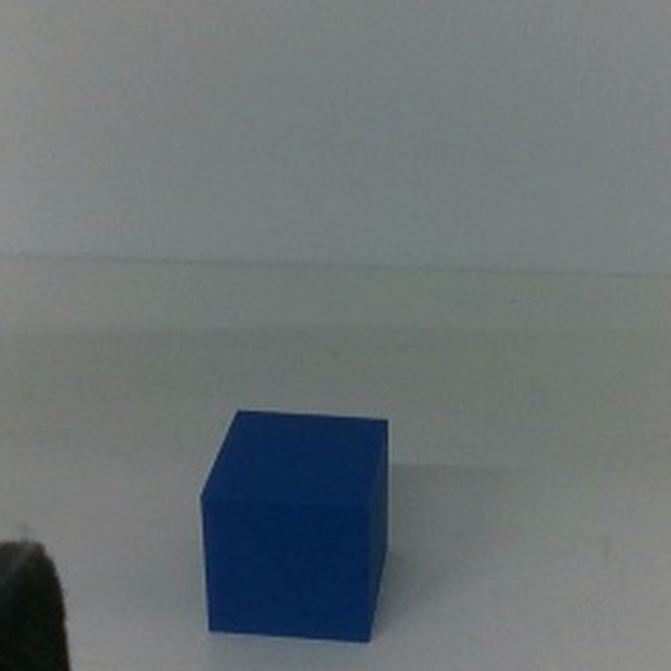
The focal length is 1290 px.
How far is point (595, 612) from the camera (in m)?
0.41
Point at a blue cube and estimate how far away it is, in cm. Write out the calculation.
Location: (295, 492)
Endpoints: (286, 636), (300, 414)
Size in the image = √((300 - 286)² + (636 - 414)²) = 222 px
Actual size ≈ 6.9 cm
Distance = focal length × actual size / size in the image = 1290 × 6.9 / 222 = 40.1 cm
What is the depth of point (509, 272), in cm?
65.9
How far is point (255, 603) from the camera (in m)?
0.39
